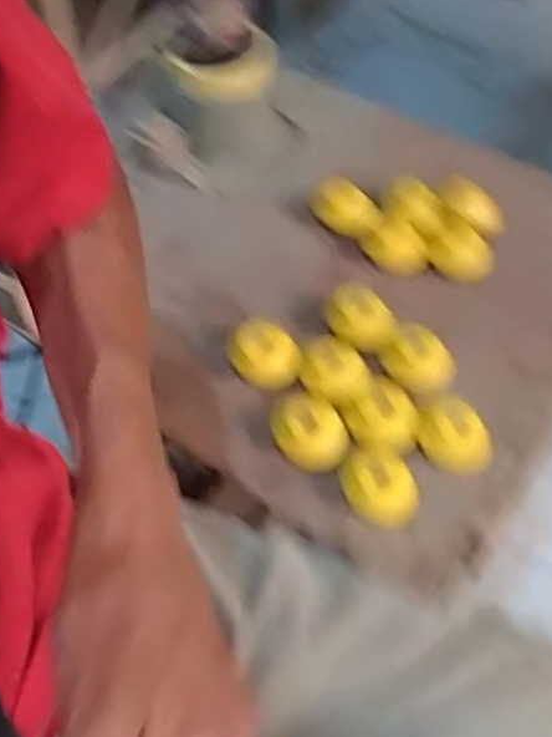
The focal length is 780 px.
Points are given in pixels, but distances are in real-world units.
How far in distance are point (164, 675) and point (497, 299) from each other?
1.643ft

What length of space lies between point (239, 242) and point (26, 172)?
0.418 metres

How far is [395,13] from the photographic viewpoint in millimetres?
1890

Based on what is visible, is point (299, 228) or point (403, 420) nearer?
point (403, 420)

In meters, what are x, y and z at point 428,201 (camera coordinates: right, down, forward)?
(0.133, -0.146, 0.690)

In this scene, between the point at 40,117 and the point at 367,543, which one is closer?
the point at 40,117

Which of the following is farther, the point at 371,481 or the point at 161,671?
the point at 371,481

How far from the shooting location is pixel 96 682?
0.789 feet

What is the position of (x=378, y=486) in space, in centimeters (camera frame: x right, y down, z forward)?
(6.8, 7.9, 52.8)

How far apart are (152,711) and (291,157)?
2.141 feet

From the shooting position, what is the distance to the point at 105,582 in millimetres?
252

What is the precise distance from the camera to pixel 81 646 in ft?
0.796

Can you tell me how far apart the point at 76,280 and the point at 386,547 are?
30.4cm

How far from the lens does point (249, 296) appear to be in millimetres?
664

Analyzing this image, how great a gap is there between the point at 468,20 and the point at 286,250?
141.5cm

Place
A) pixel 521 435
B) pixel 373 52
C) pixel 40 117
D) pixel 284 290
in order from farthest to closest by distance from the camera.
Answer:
pixel 373 52, pixel 284 290, pixel 521 435, pixel 40 117

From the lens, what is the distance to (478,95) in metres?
1.616

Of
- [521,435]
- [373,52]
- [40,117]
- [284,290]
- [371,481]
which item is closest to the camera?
[40,117]

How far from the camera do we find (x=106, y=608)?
0.248m

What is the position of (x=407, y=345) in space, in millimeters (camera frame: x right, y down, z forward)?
(98, -17, 595)

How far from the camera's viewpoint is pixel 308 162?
79.9 cm

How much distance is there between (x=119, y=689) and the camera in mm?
242

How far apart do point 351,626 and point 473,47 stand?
1498 mm
